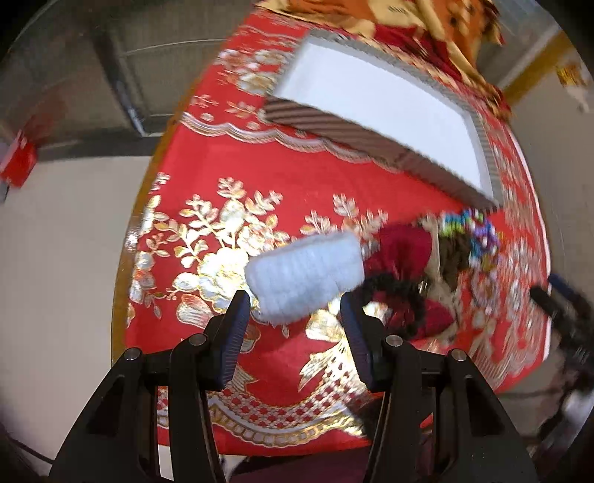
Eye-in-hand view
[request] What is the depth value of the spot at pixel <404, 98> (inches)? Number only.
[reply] 10.6
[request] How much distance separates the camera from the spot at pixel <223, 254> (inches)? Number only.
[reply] 6.9
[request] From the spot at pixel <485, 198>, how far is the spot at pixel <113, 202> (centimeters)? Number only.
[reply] 140.4
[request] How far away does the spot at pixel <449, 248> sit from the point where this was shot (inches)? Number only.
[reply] 7.6
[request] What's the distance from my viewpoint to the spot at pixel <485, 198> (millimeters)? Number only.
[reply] 208
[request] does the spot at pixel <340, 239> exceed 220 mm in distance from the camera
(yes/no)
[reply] no
